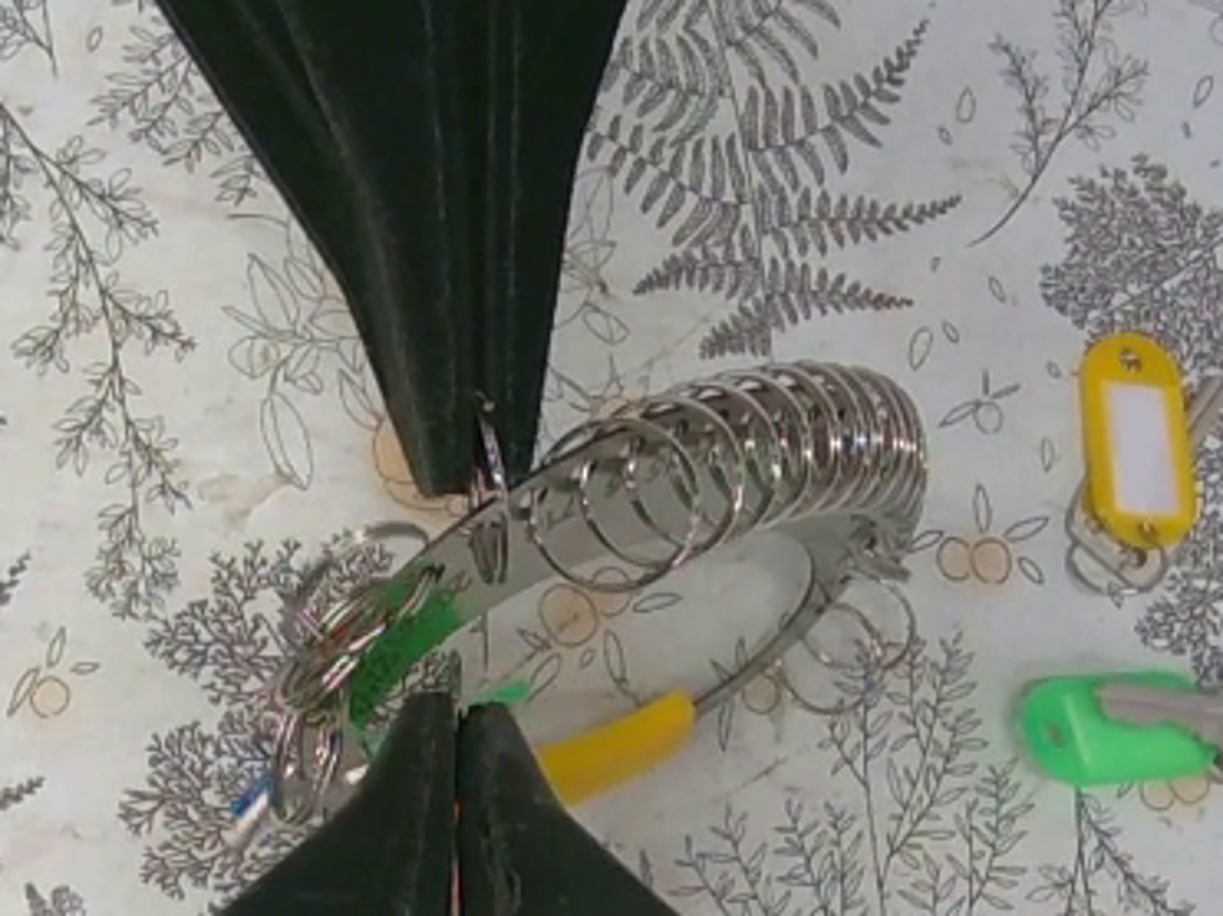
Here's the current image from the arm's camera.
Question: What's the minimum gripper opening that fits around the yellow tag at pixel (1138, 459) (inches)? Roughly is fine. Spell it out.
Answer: One inch.

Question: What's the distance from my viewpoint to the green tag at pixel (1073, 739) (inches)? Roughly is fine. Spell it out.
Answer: Ten inches.

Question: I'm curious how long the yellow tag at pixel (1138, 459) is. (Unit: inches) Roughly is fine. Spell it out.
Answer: Two inches.

